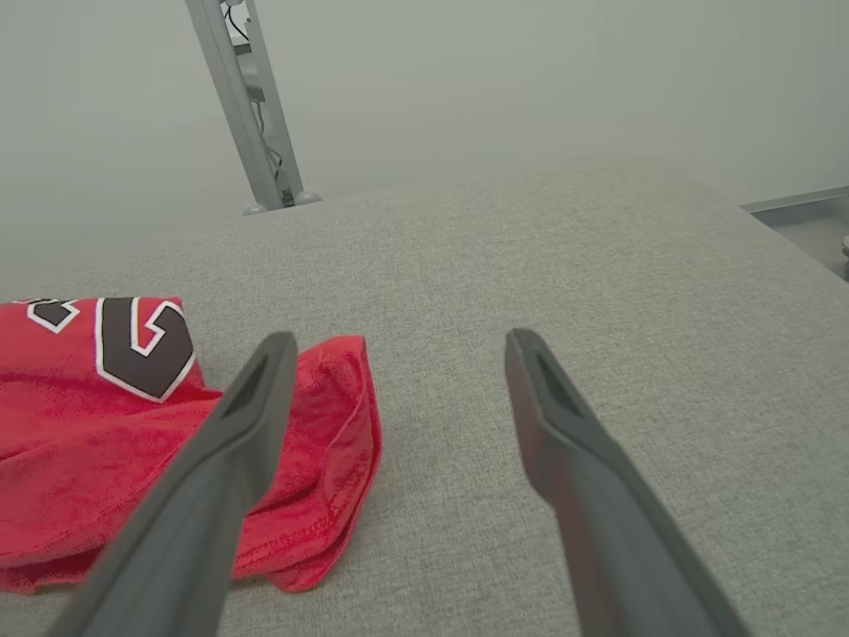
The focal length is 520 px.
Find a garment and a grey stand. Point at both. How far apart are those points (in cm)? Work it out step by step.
Garment: pixel (27, 404), depth ≈ 21.7 cm
Grey stand: pixel (251, 112), depth ≈ 67.2 cm
Offset in the image plane ≈ 28.5 cm
Depth offset = 67.2 - 21.7 = 45.5 cm
Distance = √(offset in the image plane² + depth offset²) = √(28.5² + 45.5²) = 53.7 cm
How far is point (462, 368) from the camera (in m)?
0.263
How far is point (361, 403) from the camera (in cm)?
18.0
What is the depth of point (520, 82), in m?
0.691
